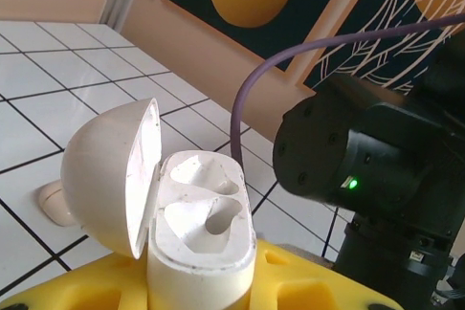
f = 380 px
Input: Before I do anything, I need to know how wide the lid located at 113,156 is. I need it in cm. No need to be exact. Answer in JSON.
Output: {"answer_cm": 2}
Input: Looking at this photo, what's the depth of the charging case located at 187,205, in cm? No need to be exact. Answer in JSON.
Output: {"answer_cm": 8}
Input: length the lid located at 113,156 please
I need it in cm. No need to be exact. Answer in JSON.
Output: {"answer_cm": 3}
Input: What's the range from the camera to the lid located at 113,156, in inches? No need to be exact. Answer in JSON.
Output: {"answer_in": 3}
